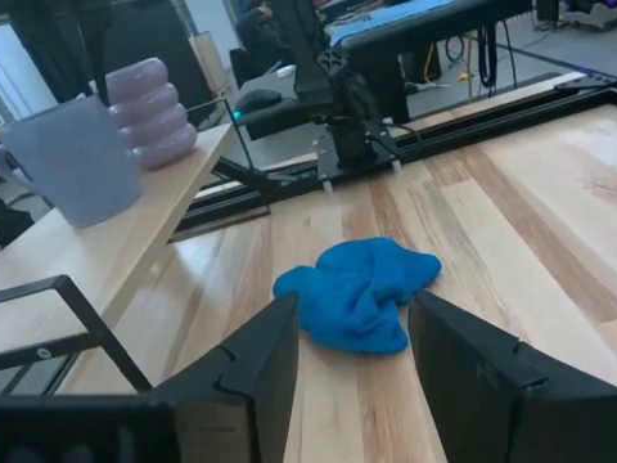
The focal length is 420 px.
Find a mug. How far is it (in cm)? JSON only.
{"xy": [64, 143], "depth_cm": 33.7}
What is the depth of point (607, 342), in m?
0.283
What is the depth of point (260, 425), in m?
0.063
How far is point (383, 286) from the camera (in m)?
0.341
